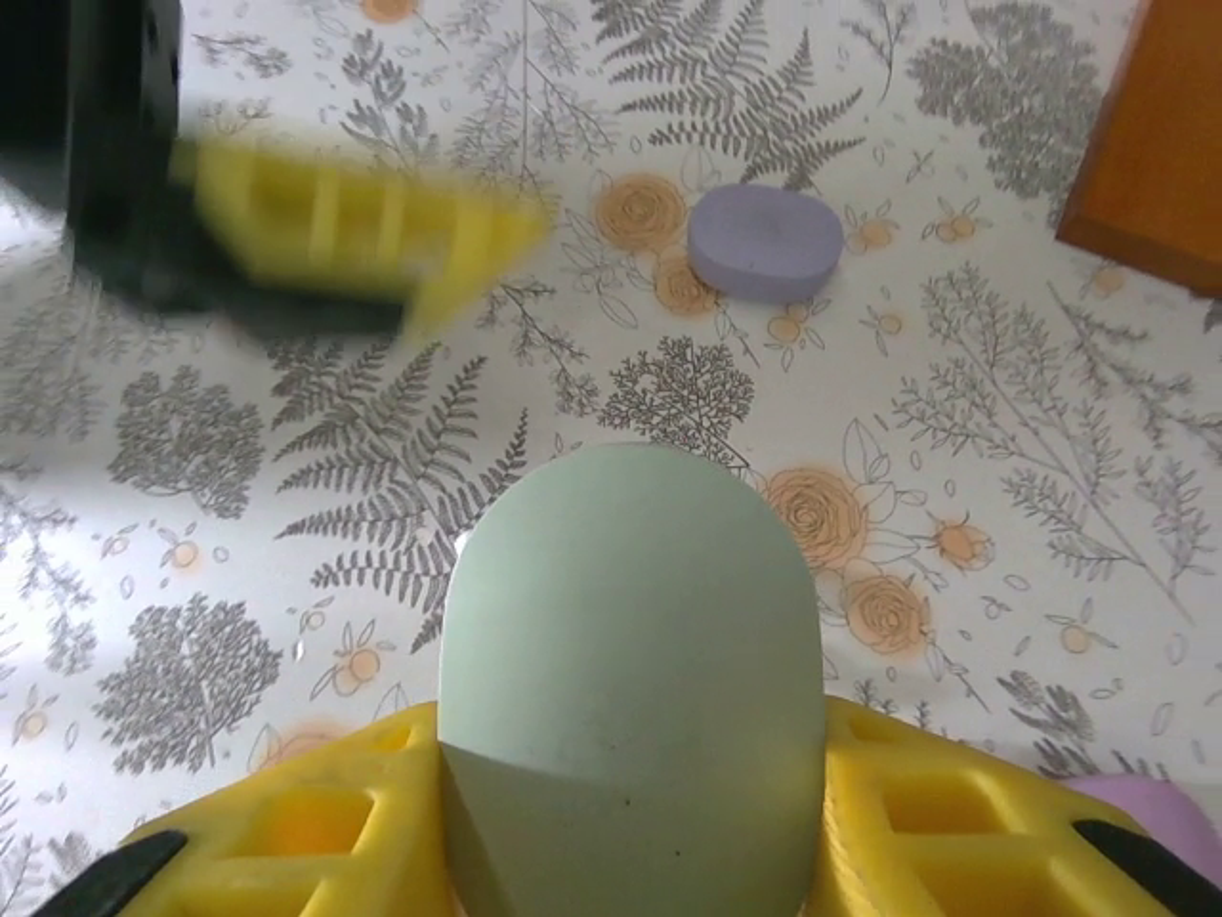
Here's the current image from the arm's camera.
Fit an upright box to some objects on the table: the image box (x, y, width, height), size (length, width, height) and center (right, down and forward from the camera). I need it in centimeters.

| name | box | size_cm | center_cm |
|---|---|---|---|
| purple oval soap | [687, 183, 157, 121] | [5.8, 4.0, 2.6] | [5.9, -8.1, 29.4] |

